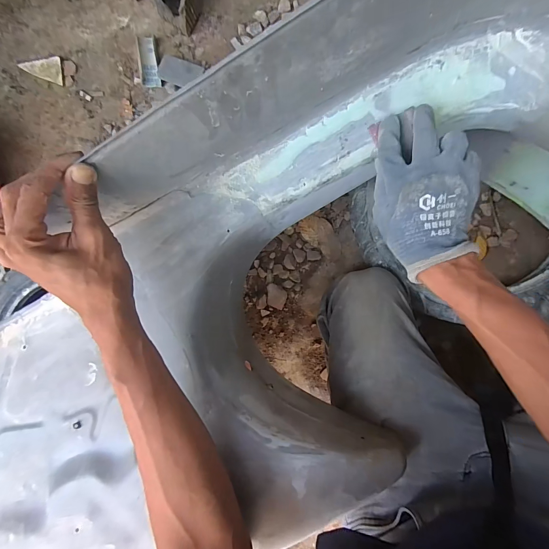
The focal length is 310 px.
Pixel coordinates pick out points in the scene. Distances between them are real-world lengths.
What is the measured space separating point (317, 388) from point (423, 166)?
56.7 centimetres

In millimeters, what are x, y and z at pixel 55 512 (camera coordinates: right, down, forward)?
(-265, 288, 378)

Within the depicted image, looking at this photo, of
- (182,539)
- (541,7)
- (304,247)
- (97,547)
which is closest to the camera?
(182,539)

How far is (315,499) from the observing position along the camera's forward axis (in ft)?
1.166

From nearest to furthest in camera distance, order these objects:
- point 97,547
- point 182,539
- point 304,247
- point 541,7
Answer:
point 182,539
point 541,7
point 97,547
point 304,247

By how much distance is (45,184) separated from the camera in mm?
249

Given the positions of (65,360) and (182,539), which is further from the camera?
(65,360)

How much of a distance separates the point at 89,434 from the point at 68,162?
329 mm

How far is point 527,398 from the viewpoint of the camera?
0.290 m

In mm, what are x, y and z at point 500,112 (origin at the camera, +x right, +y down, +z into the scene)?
(274, -196, 377)

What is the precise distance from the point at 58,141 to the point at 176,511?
86.2 centimetres

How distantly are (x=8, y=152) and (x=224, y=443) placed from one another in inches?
35.08

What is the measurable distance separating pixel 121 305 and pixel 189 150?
0.535 feet

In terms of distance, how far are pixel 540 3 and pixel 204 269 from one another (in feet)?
1.466

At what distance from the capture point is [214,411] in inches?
14.21

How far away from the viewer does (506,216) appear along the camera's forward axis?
0.671 m

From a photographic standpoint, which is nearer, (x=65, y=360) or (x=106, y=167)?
(x=106, y=167)

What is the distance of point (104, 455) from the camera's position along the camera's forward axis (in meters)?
0.380

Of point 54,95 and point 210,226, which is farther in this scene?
point 54,95

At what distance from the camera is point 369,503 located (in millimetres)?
434

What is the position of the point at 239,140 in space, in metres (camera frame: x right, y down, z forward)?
(-0.037, -0.144, 0.335)

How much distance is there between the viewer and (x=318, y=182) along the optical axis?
385 millimetres

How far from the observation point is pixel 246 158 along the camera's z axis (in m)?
0.373
